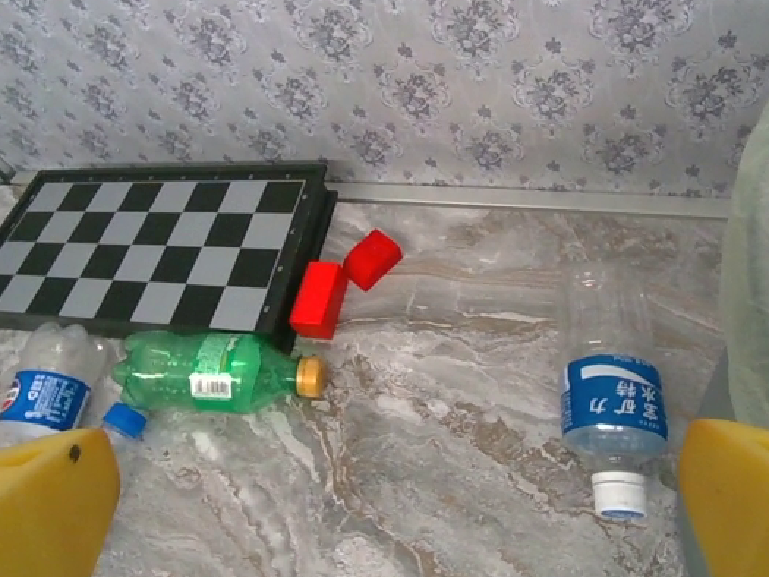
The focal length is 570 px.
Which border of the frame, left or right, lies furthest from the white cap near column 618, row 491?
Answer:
left
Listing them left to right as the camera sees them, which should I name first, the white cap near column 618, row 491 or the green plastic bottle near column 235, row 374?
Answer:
the green plastic bottle
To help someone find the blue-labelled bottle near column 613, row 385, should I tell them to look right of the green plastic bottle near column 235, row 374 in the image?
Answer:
yes
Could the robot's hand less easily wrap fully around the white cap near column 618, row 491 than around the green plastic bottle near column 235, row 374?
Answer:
no
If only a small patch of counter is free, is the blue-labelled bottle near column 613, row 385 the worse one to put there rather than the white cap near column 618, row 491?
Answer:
yes
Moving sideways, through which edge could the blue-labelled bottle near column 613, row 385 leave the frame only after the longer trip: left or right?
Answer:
left
